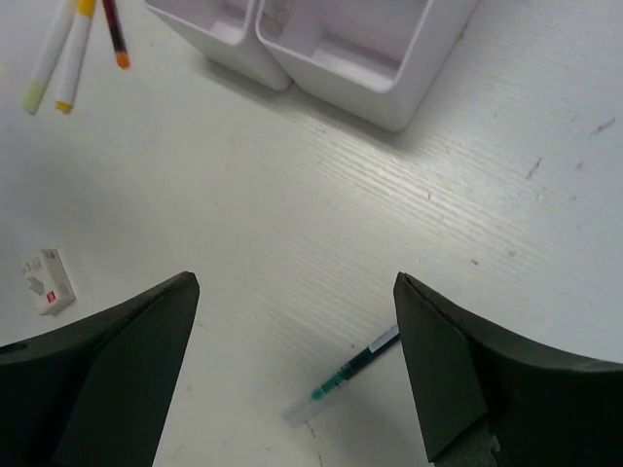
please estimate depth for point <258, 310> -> approximately 288 mm
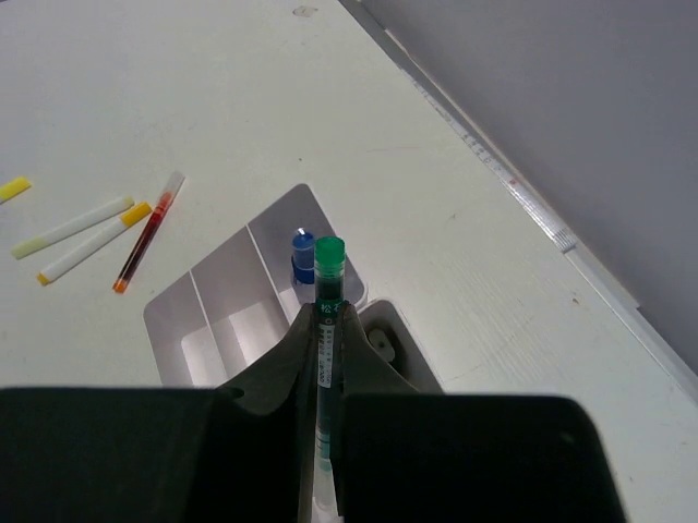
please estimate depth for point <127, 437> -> approximately 31 mm
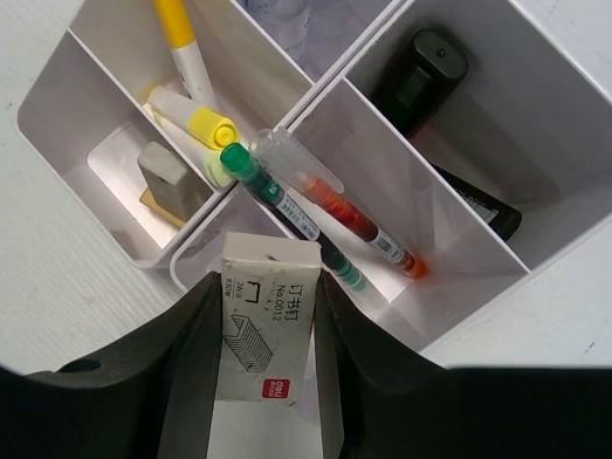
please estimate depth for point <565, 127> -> approximately 160 mm
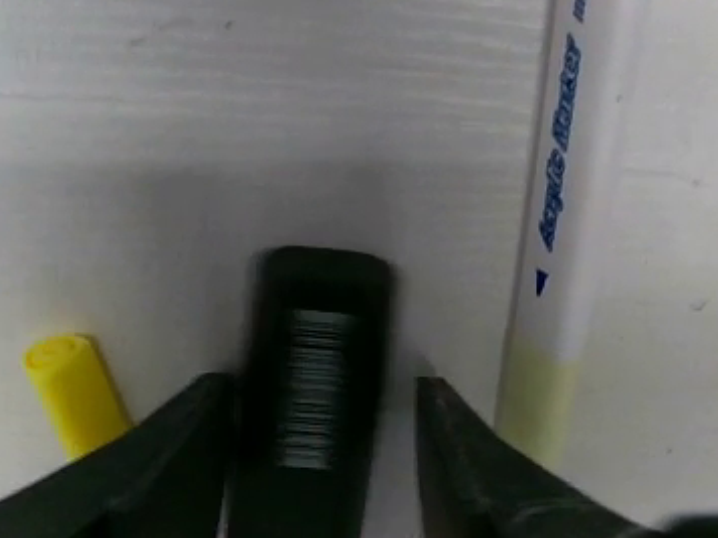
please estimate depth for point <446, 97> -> approximately 123 mm
